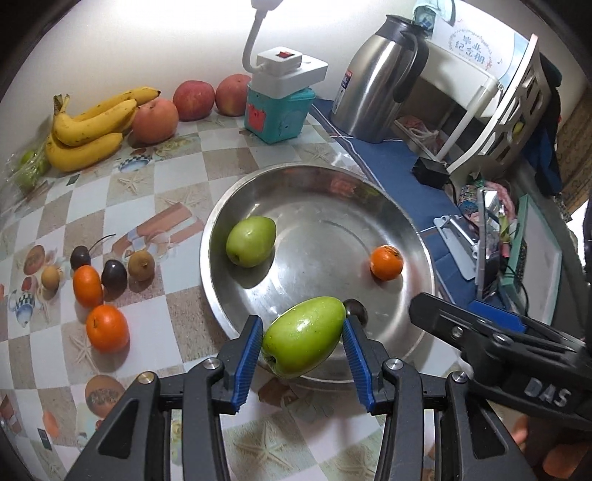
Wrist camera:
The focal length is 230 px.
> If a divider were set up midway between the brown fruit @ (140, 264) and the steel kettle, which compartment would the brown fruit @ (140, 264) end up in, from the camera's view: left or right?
left
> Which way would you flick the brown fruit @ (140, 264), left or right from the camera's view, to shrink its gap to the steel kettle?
right
